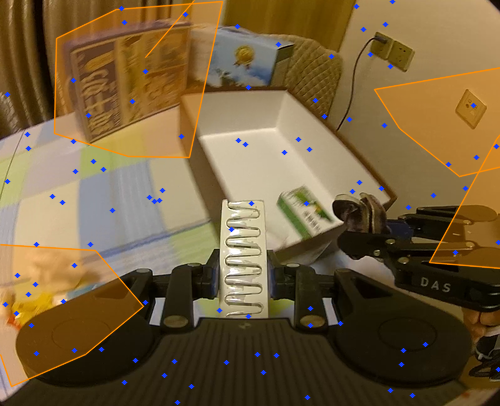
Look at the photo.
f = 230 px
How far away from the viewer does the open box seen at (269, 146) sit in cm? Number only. 51.1
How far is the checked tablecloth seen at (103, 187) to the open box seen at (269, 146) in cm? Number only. 35.4
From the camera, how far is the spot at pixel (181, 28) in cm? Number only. 39.0
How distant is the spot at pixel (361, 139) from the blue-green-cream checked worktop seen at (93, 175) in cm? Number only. 89.3
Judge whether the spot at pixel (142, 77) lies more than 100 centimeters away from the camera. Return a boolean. False
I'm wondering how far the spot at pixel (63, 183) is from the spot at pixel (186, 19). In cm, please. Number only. 83.0
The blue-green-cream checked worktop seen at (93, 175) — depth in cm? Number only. 36.9
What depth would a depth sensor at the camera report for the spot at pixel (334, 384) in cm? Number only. 3.8
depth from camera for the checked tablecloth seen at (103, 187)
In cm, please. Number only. 35.8
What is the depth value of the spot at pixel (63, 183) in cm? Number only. 34.1
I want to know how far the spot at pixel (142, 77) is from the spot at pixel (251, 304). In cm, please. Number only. 49.5
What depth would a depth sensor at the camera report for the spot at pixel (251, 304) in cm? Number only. 12.0
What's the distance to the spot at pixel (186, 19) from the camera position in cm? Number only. 72.8
